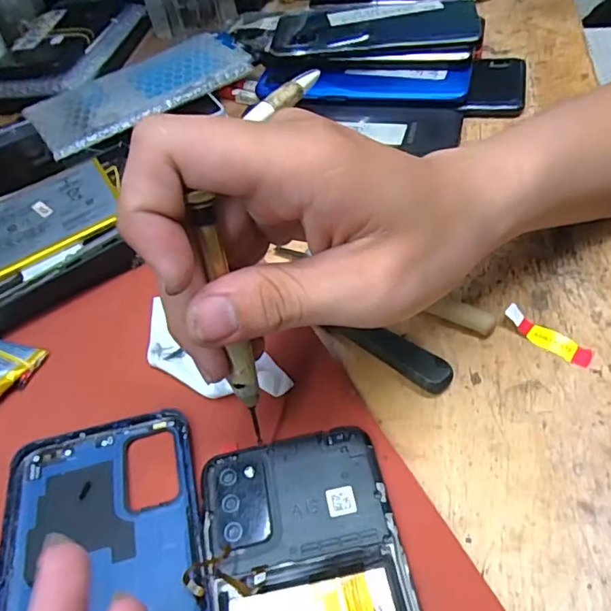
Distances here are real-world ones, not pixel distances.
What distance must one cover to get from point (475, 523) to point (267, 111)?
0.258 metres

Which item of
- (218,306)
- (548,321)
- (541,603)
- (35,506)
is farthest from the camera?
(548,321)

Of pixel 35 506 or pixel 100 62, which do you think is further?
pixel 100 62

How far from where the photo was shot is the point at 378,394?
0.245 meters

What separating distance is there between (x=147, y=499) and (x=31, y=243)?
6.74 inches

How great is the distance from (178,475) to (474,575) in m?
0.121

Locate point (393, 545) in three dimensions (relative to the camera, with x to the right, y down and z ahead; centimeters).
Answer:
(3.2, 8.7, 19.2)

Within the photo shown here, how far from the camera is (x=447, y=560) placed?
0.629ft

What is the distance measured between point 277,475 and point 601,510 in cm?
12.5

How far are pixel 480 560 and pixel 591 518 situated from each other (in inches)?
1.82

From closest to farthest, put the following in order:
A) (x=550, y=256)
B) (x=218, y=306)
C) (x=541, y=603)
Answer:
(x=218, y=306)
(x=541, y=603)
(x=550, y=256)

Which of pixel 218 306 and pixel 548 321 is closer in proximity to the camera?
pixel 218 306

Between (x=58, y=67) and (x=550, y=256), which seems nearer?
(x=550, y=256)

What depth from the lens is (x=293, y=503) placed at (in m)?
0.205

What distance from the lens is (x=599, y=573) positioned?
19.0 cm

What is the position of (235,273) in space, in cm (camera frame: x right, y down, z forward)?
(-2.3, -1.0, 17.2)

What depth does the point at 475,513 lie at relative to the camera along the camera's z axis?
208 millimetres

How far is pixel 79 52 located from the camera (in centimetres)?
47.6

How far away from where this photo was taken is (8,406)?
25.7 cm

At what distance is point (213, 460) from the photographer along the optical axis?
0.221 m

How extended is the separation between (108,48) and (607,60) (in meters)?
0.899

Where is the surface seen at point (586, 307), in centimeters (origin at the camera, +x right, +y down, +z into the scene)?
(14.0, 0.1, 26.3)

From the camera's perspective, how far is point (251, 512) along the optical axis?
8.02 inches
